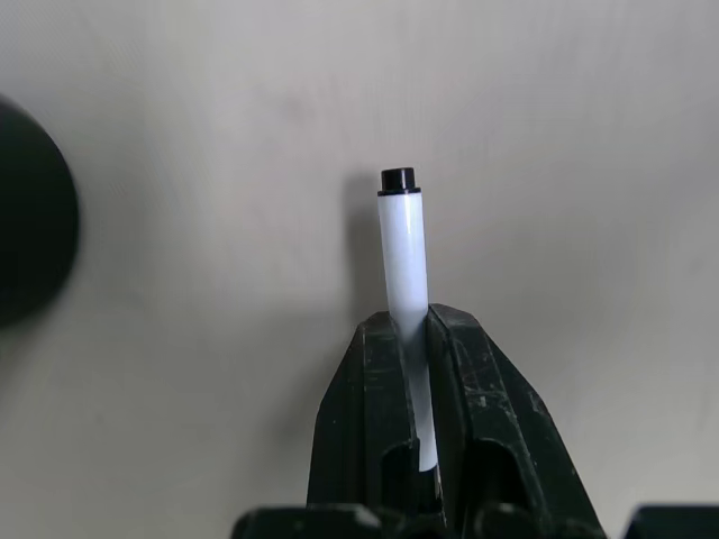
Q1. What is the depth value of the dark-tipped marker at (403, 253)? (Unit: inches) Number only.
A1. 3.5

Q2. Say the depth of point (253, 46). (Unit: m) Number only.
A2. 0.102

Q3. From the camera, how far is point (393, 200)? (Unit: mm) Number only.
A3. 88

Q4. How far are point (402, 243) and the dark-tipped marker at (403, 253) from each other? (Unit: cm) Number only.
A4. 0.2

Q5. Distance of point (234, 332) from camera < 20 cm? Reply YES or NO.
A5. YES

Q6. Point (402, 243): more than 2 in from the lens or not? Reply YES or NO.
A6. YES

